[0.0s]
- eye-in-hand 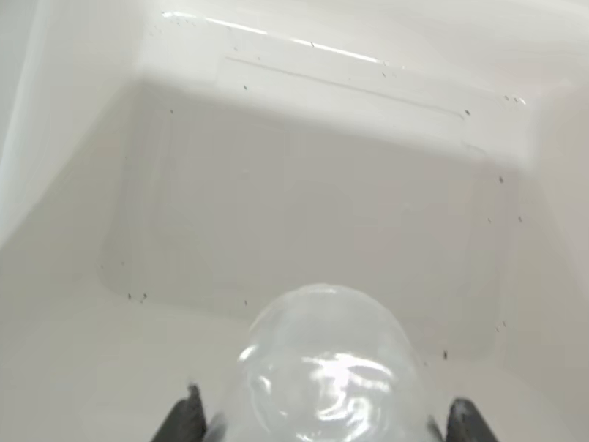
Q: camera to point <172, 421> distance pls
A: roughly 94 millimeters
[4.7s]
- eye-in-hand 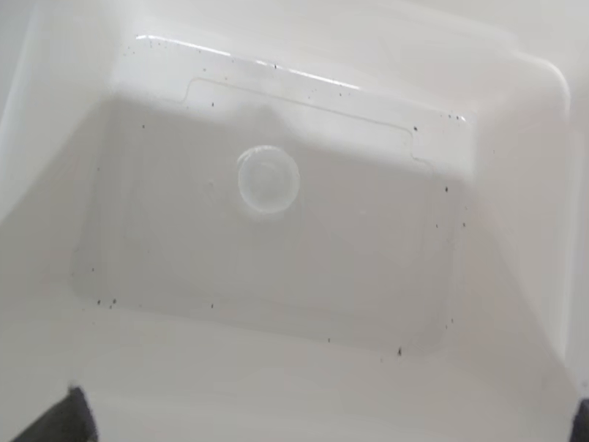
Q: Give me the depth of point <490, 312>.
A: roughly 338 millimeters
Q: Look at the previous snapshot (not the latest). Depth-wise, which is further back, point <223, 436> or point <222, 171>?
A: point <222, 171>
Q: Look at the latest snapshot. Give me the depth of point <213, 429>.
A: roughly 229 millimeters
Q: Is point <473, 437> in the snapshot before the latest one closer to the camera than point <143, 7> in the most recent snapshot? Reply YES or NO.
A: YES
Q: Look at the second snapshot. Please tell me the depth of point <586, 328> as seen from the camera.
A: roughly 255 millimeters
